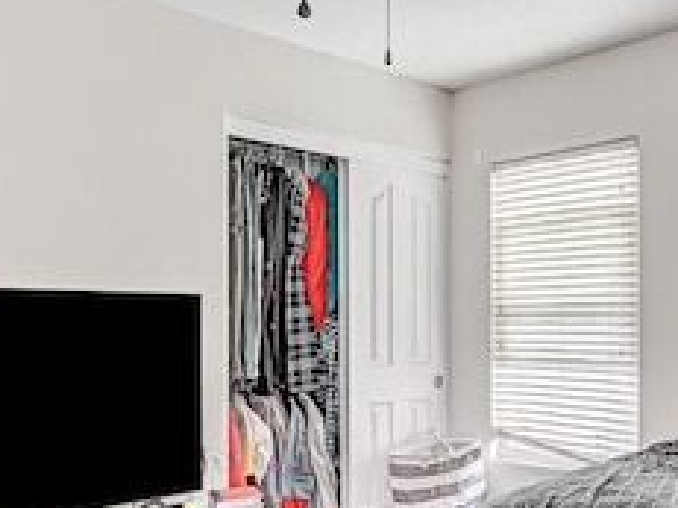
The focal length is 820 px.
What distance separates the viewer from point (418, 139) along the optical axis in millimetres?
4685

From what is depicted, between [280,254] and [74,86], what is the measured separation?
1.21 meters

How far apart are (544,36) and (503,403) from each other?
1.94 metres

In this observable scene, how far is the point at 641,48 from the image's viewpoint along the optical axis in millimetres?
3781

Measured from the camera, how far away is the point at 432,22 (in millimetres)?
3762

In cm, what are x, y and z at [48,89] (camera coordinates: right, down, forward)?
(-101, -59, 357)

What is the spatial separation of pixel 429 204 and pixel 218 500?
6.70 feet

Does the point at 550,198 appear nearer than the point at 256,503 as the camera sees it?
No

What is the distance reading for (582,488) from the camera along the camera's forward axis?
78.6 inches

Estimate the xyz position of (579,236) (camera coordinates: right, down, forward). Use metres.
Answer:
(1.22, -0.10, 4.04)

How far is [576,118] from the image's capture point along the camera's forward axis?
408 centimetres

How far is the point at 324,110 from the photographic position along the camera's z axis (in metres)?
4.31

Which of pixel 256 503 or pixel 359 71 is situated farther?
pixel 359 71

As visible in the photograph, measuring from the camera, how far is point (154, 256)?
374 cm

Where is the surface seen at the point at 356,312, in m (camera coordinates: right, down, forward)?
(0.12, 0.31, 4.37)

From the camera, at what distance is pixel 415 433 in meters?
4.56

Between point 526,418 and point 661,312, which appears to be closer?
point 661,312

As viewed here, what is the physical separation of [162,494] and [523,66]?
2657 millimetres

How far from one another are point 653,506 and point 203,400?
236 centimetres

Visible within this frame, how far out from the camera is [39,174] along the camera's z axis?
352cm

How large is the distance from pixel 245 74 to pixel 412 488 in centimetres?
205
